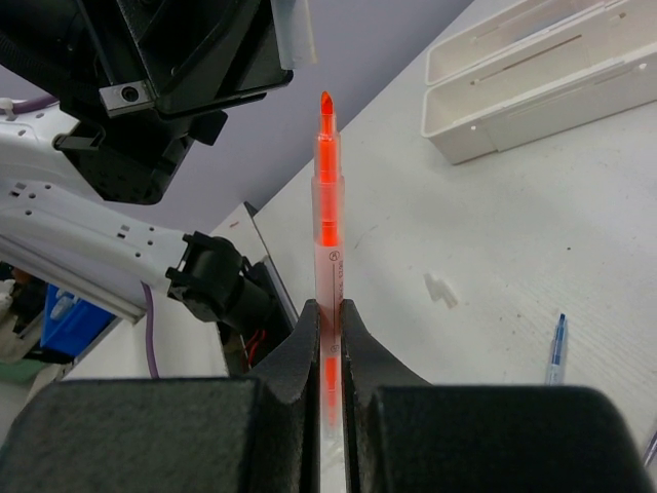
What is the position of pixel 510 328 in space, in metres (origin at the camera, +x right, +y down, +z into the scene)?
(0.152, 0.066, 0.350)

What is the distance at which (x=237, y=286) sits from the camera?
493mm

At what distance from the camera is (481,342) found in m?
0.359

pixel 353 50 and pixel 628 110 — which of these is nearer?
pixel 628 110

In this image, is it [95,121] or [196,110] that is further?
[95,121]

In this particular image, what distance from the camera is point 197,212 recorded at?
0.750 meters

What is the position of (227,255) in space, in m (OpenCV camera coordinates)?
(-0.129, 0.003, 0.477)

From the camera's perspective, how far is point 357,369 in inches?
3.34

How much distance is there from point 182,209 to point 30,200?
0.339 m

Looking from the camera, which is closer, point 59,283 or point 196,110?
point 196,110

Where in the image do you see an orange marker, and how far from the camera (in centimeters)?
(326, 205), 12.3 centimeters

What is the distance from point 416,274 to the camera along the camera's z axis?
0.445 meters

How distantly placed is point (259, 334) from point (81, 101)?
34.9 cm

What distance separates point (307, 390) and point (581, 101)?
1.447ft

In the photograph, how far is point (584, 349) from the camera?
307 millimetres

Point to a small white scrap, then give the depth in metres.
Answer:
[439, 288], 0.418 metres

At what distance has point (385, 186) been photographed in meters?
0.560

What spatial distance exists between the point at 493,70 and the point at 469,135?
9.4cm

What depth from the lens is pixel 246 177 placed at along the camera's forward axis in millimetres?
750
